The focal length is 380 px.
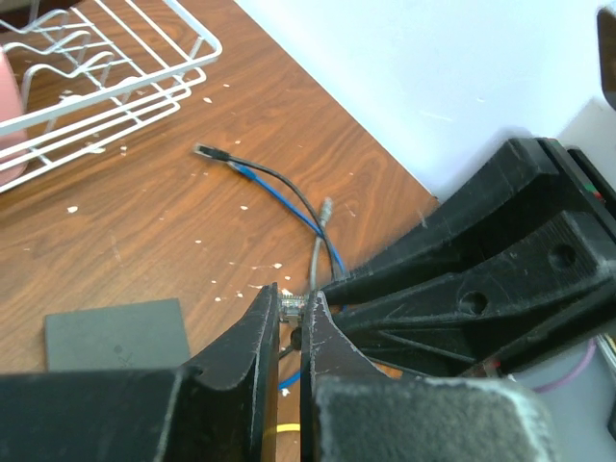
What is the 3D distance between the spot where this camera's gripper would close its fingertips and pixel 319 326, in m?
0.05

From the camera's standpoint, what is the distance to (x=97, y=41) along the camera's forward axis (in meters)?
0.45

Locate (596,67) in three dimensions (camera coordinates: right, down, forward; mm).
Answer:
(440, -259, 578)

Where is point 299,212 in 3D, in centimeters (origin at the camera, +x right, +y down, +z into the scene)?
(-1.9, -2.9, 50.9)

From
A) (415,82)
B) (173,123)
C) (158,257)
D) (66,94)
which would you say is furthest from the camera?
(415,82)

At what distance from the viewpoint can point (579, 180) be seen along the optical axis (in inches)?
5.00

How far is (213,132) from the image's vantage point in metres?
0.50

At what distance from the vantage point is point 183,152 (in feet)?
1.49

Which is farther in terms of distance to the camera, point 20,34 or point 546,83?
point 546,83

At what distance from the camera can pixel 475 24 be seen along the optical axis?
24.30 inches

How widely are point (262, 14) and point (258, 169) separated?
444 mm

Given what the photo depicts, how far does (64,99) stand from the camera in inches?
15.56

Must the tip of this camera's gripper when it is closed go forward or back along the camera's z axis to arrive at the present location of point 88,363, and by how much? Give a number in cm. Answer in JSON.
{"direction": "forward", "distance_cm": 12.5}

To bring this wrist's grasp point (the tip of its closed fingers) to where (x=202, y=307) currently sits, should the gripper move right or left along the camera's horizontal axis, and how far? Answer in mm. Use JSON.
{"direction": "left", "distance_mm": 102}

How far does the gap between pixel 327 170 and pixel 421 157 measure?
27.7 centimetres

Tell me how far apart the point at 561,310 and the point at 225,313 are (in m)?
0.31

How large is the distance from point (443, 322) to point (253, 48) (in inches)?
25.60

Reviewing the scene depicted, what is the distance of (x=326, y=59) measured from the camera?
758 millimetres

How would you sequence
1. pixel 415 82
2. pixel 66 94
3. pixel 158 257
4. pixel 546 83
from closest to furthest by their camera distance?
1. pixel 158 257
2. pixel 66 94
3. pixel 546 83
4. pixel 415 82

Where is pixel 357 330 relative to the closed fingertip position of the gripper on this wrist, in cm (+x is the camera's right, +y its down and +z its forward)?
(2.6, 1.6, 1.0)

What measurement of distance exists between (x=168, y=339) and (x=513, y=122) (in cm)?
66.7

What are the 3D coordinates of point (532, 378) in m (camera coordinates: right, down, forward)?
(0.361, 0.239, 0.613)

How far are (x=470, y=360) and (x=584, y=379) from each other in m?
0.75

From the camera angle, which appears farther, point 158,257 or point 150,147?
point 150,147

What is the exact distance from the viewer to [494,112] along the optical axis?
2.216 feet

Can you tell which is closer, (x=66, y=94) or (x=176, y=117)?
(x=66, y=94)

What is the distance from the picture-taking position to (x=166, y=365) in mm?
303
